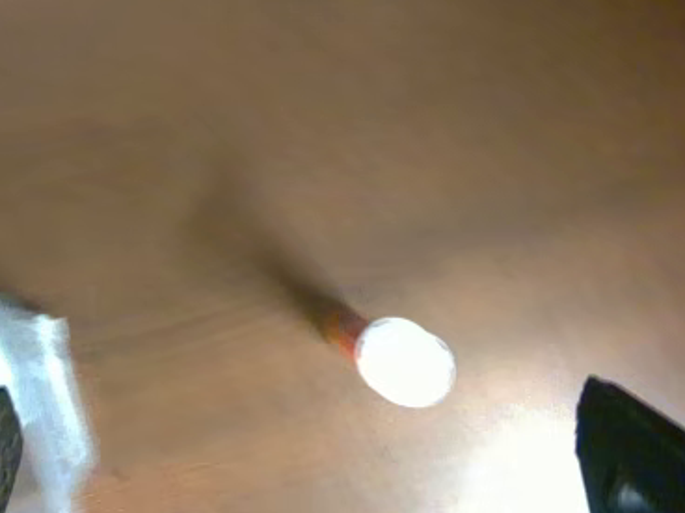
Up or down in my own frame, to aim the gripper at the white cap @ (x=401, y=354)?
Move down.
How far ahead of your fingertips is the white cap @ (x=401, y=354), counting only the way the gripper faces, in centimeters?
That'd be 14.2cm.
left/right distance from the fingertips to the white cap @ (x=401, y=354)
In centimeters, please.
5.5cm right, approximately.
